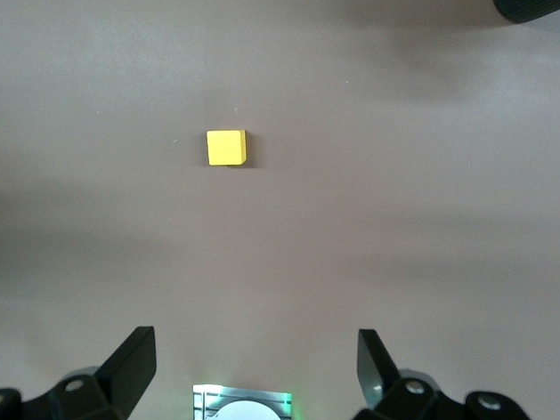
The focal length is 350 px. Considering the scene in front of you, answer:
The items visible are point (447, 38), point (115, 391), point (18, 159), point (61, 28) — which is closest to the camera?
point (115, 391)

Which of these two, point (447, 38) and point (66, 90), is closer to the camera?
point (447, 38)

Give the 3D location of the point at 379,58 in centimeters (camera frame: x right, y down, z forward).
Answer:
(14.7, -22.5, 50.7)

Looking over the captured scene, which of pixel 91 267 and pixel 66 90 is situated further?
pixel 91 267

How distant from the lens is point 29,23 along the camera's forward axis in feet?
1.727

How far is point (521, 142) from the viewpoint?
0.524m

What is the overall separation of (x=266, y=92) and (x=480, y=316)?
0.534 metres

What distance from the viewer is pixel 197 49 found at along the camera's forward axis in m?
0.520

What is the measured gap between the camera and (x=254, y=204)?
22.77 inches

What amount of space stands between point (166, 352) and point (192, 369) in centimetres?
6.1

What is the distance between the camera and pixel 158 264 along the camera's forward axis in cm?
61.9

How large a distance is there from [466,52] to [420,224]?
266 mm

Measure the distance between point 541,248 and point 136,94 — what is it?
0.707 metres

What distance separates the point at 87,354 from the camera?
0.681 metres

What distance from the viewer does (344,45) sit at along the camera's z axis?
505mm

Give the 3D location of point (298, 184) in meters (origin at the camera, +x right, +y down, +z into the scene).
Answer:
(0.030, -0.042, 0.564)

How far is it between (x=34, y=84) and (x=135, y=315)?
0.431m

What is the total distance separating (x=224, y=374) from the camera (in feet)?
2.206

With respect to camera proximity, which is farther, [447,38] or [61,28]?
[61,28]

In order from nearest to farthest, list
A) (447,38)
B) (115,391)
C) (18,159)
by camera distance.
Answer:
1. (115,391)
2. (447,38)
3. (18,159)

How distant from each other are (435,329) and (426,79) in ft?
1.410

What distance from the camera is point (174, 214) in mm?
592

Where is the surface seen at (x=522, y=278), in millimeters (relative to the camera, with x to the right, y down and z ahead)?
(415, 118, 581)
